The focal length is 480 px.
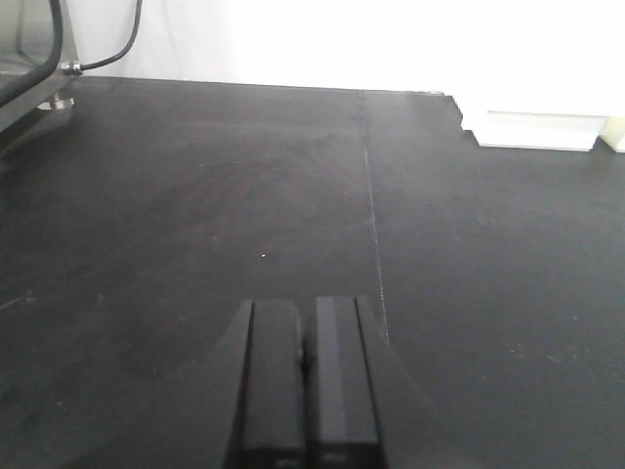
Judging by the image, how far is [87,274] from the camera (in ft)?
1.201

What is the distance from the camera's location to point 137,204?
45.2cm

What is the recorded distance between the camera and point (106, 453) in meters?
0.064

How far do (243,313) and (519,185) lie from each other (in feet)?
1.532

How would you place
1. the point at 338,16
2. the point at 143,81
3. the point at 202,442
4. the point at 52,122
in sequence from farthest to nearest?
the point at 143,81 → the point at 338,16 → the point at 52,122 → the point at 202,442

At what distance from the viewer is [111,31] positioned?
2.450ft

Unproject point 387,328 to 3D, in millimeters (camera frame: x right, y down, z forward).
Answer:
(56, 78, 326)

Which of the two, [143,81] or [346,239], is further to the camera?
[143,81]

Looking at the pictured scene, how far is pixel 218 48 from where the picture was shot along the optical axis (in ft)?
2.487

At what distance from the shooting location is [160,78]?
0.783 metres

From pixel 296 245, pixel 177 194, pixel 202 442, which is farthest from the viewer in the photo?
pixel 177 194

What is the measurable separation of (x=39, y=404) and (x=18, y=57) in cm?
53.9

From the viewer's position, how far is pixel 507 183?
1.658 feet

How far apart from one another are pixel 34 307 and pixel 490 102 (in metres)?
0.483

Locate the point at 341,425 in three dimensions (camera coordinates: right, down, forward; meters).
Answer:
(0.006, 0.032, 0.073)

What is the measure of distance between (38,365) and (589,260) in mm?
410

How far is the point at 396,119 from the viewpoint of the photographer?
655 millimetres

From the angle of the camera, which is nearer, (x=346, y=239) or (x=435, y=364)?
(x=435, y=364)

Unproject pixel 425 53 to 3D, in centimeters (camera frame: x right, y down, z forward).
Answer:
(18.6, -24.4, 74.1)

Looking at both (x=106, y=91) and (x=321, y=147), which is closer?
(x=321, y=147)

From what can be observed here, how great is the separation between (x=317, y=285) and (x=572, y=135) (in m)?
0.388

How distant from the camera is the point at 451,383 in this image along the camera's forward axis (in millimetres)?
289

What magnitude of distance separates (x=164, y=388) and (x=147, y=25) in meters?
0.627
